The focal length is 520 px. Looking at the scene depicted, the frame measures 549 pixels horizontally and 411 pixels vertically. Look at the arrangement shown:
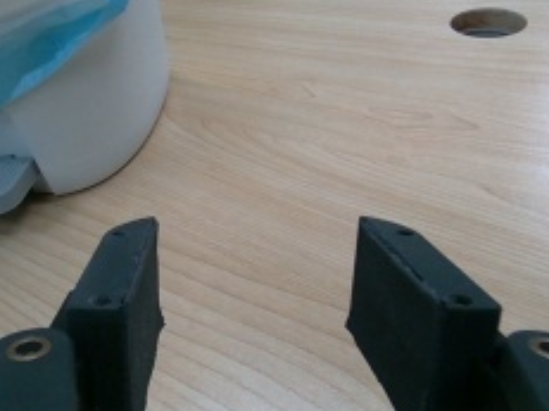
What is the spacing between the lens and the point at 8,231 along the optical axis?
27.1 centimetres

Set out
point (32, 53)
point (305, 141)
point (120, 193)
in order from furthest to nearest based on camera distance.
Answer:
point (305, 141) → point (120, 193) → point (32, 53)

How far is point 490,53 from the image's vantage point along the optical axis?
1.190 ft

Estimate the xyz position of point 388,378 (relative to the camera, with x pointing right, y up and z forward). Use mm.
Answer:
(19, -30, 90)

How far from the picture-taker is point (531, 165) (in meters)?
0.275

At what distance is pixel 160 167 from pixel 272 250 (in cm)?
9.8

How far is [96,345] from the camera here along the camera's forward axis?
70 mm

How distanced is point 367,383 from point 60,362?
0.150m

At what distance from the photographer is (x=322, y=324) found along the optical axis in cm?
21.2

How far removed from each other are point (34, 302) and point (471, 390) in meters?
0.210

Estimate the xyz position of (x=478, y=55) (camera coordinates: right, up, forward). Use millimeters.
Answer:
(133, 98, 361)

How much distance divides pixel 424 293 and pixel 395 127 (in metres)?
0.244

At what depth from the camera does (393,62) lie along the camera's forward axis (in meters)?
0.367

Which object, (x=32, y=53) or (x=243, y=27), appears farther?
(x=243, y=27)

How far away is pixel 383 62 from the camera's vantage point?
0.368 metres

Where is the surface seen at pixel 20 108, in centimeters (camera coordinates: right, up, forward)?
(-12.6, 4.8, 24.4)

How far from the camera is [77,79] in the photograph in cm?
25.3

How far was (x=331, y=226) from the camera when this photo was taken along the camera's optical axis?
25.4cm

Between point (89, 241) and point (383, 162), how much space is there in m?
0.162

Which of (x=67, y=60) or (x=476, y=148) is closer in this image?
(x=67, y=60)

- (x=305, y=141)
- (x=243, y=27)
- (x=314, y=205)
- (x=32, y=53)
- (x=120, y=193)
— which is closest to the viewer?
(x=32, y=53)

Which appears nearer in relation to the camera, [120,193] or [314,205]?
[314,205]

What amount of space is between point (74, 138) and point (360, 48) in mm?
220
